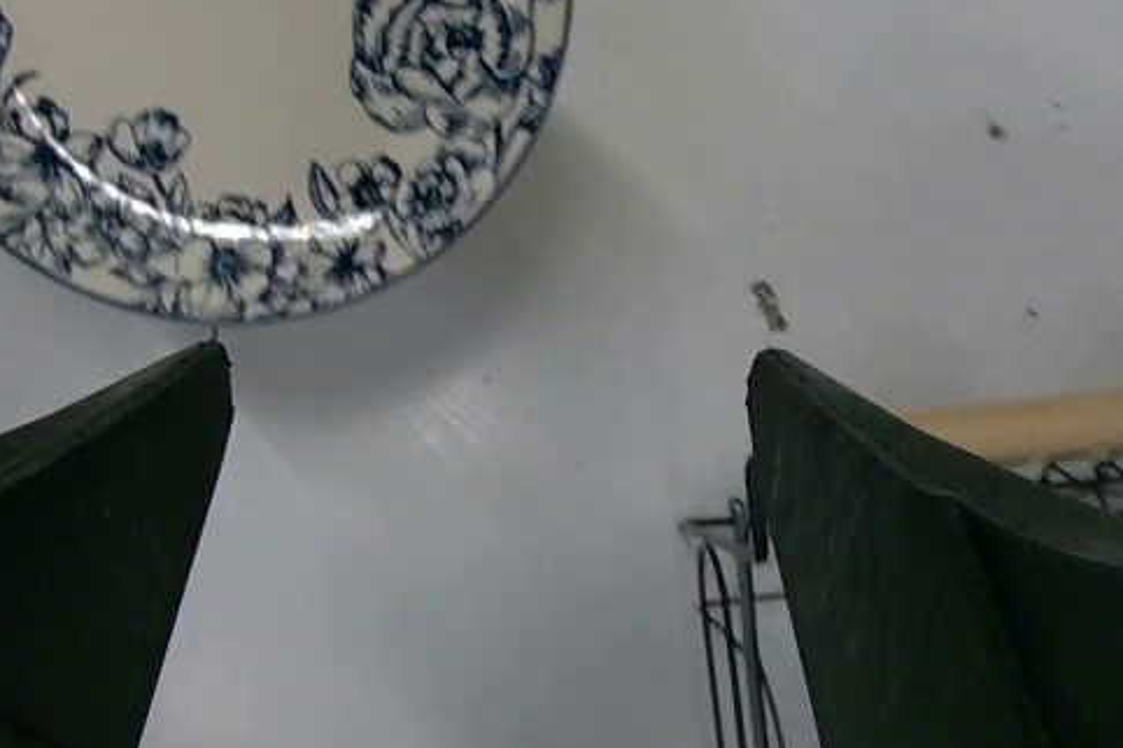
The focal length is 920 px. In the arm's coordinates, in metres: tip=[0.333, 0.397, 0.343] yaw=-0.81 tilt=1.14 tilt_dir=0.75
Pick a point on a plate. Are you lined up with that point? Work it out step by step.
Plate: at (234, 68)
Going straight down, the gripper lands at: (490, 457)
Offset right in the image ≈ -0.082 m
Offset up in the image ≈ 0.110 m
Image right, in the arm's axes = (cos(yaw), sin(yaw)) = (cos(-0.81), sin(-0.81)) = (0.689, -0.724)
Image up, in the arm's axes = (-sin(yaw), cos(yaw)) = (0.724, 0.689)
Move = offset right × image right + offset up × image up = -0.082 × (0.689, -0.724) + 0.110 × (0.724, 0.689) = (0.023, 0.135) m
New position = tip + move = (0.333, 0.397) + (0.023, 0.135) = (0.356, 0.532) m
Distance to move = √(0.023² + 0.135²) = 0.137 m
Lined up (within 0.02 m)? 0.137 ≥ 0.02, so no
